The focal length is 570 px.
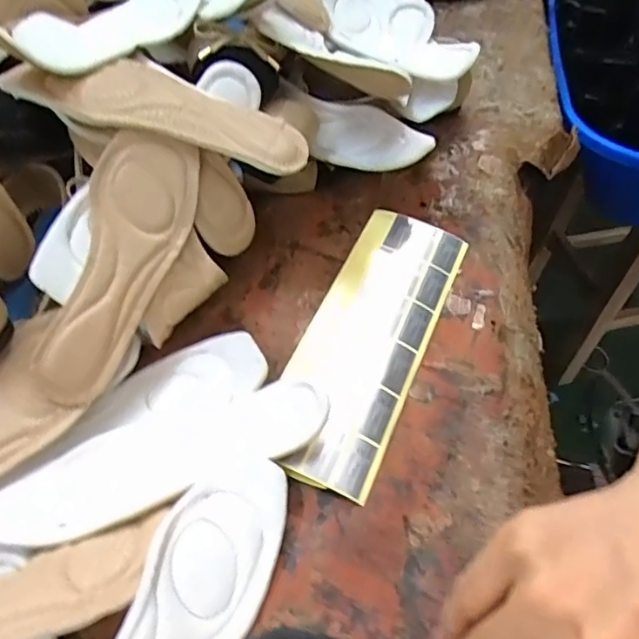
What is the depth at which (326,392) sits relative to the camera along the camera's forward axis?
15.50 inches

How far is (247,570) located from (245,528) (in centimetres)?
2.4

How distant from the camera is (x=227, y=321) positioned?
0.470m

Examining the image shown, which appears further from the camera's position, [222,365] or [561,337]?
[561,337]

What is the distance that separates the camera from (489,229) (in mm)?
511

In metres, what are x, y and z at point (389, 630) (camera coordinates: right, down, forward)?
(0.041, 0.183, 0.334)

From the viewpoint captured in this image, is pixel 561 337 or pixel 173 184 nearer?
pixel 173 184

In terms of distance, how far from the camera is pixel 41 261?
381 mm

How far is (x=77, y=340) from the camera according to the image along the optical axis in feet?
1.255

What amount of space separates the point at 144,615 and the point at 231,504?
0.076 m

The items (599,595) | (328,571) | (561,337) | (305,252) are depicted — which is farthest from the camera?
(561,337)

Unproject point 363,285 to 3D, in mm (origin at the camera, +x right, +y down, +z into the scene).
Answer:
(36, -27, 464)

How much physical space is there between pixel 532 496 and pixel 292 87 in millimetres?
413

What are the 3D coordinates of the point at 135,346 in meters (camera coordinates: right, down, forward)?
(-0.138, 0.021, 0.425)

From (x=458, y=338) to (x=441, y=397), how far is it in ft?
0.185

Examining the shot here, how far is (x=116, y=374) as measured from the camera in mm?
418

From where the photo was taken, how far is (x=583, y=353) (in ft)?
3.735

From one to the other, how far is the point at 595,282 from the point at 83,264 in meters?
0.978

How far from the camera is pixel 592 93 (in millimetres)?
709

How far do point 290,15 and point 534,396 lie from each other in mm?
393

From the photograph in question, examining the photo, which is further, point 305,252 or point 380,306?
point 305,252

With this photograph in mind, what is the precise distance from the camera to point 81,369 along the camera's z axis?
38.5 centimetres

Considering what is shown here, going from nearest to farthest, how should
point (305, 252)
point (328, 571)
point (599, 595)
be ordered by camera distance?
point (599, 595) < point (328, 571) < point (305, 252)
